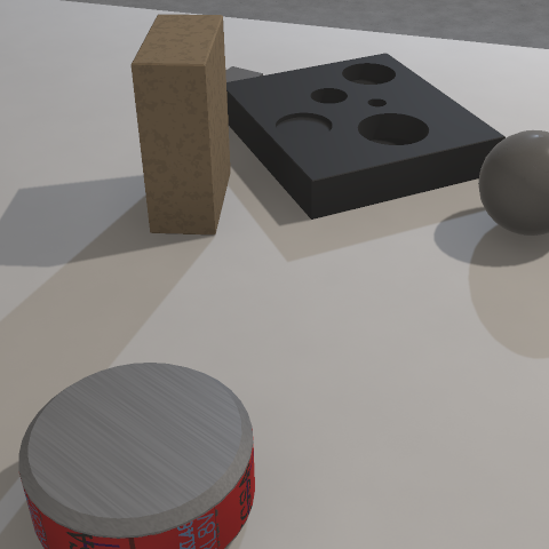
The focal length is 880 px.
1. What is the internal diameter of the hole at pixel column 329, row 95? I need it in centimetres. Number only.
2.4
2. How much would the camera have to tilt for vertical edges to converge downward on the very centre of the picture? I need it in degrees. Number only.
54
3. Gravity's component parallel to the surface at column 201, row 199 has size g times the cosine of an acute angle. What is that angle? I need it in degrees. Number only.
0
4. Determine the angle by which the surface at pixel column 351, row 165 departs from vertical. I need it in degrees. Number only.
89
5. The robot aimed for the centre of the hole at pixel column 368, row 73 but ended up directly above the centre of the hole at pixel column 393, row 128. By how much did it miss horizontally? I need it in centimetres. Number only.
8.4
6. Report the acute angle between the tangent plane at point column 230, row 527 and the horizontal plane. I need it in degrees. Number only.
90
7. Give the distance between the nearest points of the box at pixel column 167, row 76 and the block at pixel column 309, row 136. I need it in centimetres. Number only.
2.3
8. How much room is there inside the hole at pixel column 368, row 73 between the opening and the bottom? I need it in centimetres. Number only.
1.2
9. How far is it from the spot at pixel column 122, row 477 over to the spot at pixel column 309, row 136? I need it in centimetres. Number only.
28.9
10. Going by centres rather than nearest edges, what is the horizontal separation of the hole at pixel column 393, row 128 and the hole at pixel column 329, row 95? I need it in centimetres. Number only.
6.1
